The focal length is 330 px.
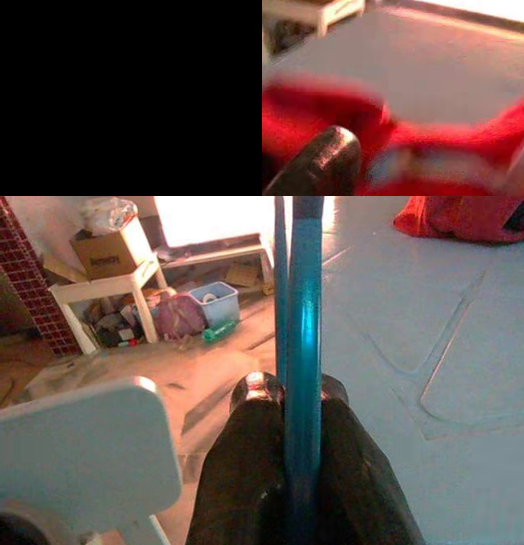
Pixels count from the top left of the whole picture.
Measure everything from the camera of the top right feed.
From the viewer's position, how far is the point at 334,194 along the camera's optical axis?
8.2cm

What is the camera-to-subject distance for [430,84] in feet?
1.239

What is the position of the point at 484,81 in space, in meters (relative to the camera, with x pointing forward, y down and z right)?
(0.402, -0.021, 0.113)

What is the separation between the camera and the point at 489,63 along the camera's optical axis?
46.1 centimetres

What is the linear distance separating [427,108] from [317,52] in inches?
6.97

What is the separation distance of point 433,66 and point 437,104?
0.107 metres

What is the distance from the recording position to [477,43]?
1.779 feet

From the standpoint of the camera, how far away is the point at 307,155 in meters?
0.082

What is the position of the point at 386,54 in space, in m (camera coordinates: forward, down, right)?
(0.454, -0.057, -0.007)

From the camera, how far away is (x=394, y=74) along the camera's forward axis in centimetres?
39.5

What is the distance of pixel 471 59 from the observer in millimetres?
467

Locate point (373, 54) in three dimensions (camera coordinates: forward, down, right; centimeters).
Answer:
(44.9, -5.6, -2.4)

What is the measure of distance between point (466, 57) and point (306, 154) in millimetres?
419

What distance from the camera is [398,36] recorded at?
0.529m

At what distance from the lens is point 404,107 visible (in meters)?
0.326
